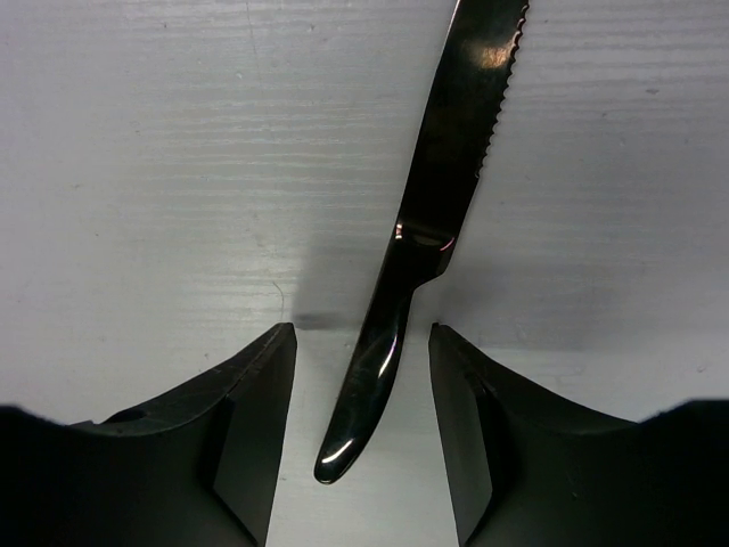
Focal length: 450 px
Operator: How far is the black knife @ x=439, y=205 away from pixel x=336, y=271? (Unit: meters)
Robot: 0.04 meters
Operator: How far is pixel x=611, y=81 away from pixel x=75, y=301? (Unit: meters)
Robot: 0.19 meters
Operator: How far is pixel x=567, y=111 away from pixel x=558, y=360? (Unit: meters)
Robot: 0.08 meters
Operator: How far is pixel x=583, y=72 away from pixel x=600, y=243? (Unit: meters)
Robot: 0.05 meters
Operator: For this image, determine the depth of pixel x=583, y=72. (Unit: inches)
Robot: 4 inches
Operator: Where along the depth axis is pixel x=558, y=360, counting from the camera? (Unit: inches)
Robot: 6 inches
